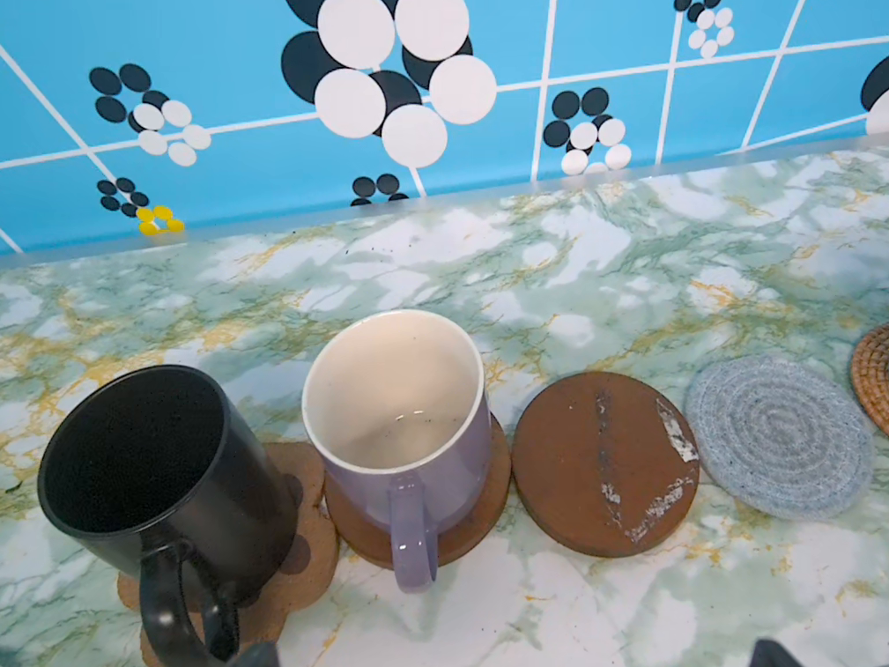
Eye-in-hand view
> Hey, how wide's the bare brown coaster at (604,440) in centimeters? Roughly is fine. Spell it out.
Eleven centimetres
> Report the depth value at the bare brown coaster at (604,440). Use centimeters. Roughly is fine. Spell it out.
Thirty-five centimetres
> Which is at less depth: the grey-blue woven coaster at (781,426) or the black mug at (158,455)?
The black mug
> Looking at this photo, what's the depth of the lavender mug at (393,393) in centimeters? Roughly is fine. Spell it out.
Thirty-four centimetres
